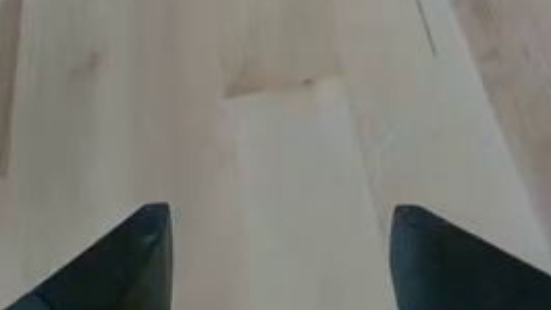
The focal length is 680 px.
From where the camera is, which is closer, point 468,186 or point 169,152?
point 468,186

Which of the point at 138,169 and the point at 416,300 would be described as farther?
the point at 138,169

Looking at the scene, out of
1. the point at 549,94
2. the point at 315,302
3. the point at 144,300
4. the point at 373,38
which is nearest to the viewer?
the point at 144,300

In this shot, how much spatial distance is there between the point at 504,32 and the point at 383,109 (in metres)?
0.053

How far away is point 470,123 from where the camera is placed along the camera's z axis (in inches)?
9.04

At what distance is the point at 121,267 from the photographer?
0.265 feet

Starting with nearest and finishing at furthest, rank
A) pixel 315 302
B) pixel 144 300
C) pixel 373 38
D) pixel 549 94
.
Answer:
pixel 144 300, pixel 315 302, pixel 549 94, pixel 373 38

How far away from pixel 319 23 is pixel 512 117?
0.079m

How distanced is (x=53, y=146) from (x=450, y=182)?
14.6 cm

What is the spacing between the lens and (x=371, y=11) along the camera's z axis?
0.851 feet

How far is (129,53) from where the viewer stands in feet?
0.889

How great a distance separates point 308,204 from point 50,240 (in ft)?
0.300

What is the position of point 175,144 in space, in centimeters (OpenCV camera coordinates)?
(-3.7, -0.4, 24.5)

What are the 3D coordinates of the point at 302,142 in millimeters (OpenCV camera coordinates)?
(9, -5, 237)

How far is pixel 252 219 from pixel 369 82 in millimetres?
65

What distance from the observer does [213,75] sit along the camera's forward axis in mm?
257

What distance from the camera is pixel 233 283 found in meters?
0.216

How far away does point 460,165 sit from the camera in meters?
0.223

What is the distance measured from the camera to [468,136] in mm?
227

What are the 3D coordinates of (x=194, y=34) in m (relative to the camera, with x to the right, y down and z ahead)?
(-0.033, -0.049, 0.269)

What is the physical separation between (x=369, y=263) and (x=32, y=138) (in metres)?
0.138

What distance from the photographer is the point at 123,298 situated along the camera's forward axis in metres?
0.074
